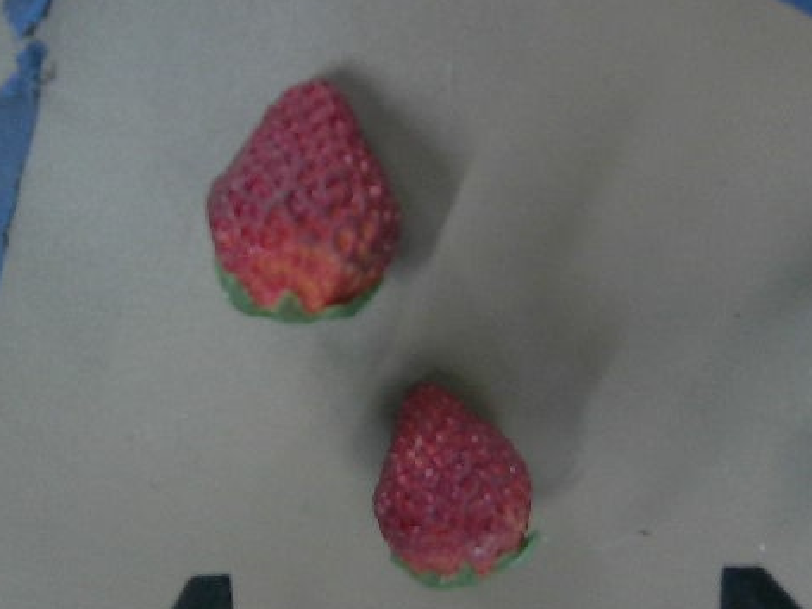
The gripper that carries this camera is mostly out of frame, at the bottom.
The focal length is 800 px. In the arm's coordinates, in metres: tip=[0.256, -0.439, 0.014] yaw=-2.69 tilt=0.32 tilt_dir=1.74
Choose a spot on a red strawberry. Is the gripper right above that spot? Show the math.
Red strawberry: at (302, 211)
Going straight down, the gripper lands at: (474, 521)
Offset right in the image ≈ -0.026 m
Offset up in the image ≈ 0.082 m
Image right, in the arm's axes = (cos(yaw), sin(yaw)) = (cos(-2.69), sin(-2.69)) = (-0.900, -0.436)
Image up, in the arm's axes = (-sin(yaw), cos(yaw)) = (0.436, -0.900)
Move = offset right × image right + offset up × image up = -0.026 × (-0.900, -0.436) + 0.082 × (0.436, -0.900) = (0.059, -0.062) m
New position = tip + move = (0.256, -0.439) + (0.059, -0.062) = (0.315, -0.501) m
Distance to move = √(0.059² + (-0.062)²) = 0.086 m
Lined up (within 0.02 m)? 0.086 ≥ 0.02, so no
